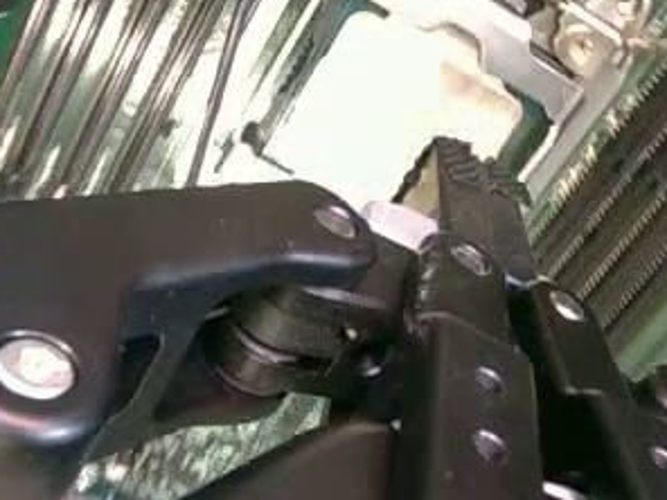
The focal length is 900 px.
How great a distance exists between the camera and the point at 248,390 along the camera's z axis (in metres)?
0.11

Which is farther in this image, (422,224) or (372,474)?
(422,224)

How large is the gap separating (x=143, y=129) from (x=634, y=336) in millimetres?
130

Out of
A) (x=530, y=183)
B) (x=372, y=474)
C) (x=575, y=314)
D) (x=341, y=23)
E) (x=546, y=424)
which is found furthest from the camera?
(x=530, y=183)

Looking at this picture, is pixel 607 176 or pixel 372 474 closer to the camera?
pixel 372 474

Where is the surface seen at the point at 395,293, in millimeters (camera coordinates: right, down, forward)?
(8, 6, 115)

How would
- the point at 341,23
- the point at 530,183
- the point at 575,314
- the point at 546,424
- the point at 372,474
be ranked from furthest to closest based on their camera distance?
1. the point at 530,183
2. the point at 341,23
3. the point at 575,314
4. the point at 546,424
5. the point at 372,474

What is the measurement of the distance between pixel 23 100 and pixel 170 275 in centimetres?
12.2

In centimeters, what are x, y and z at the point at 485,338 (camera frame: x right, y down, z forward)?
(1.7, 1.0, 9.9)

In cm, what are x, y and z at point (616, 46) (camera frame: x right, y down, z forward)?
(6.0, -4.3, 18.4)

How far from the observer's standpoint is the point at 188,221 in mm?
98

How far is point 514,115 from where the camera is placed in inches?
7.44

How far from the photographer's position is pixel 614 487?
0.287 ft

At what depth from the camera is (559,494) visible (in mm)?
92

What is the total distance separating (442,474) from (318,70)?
0.13 meters

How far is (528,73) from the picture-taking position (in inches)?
7.26

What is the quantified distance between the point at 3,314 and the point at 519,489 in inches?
1.81

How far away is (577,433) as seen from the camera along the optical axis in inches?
3.87

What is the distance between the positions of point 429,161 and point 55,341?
0.09 meters

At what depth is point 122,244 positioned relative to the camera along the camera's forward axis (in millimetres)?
90

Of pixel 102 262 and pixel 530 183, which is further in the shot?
pixel 530 183

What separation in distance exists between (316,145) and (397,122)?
0.72 inches

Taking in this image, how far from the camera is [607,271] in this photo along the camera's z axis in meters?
0.21
